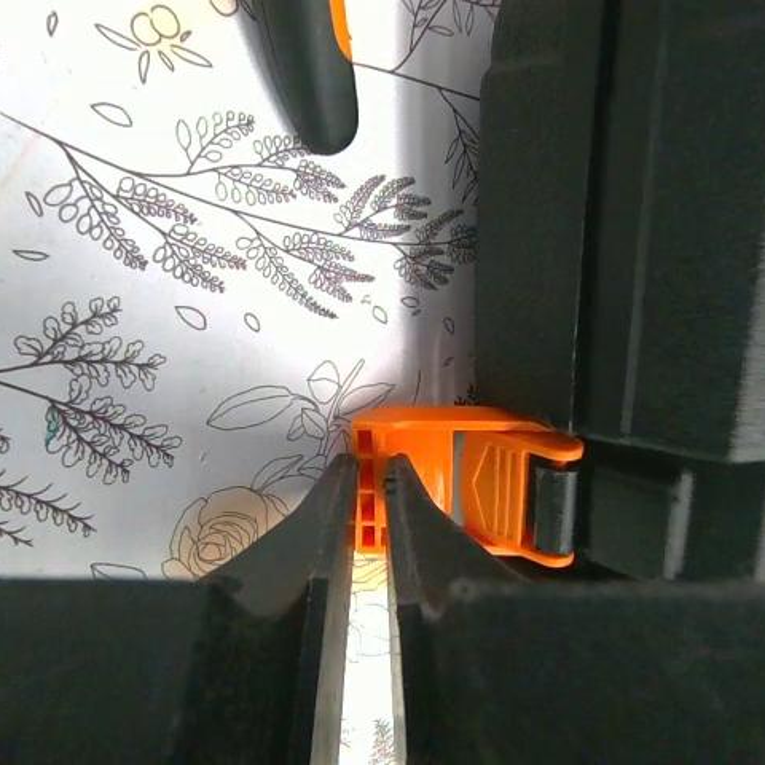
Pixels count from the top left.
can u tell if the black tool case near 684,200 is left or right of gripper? Right.
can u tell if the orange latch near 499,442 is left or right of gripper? Right.
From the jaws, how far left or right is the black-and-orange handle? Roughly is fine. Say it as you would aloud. Left: ten millimetres.
